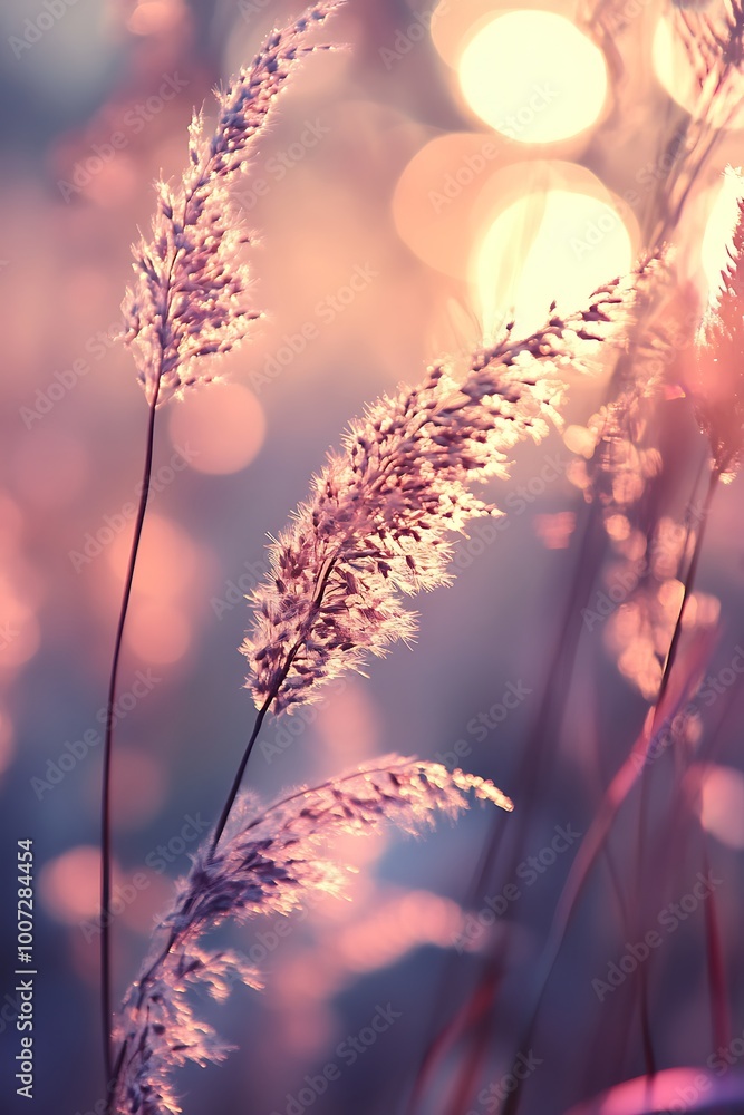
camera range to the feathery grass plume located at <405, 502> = 19.7 centimeters
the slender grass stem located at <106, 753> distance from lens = 20.9 centimeters
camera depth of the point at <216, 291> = 21.9 centimeters
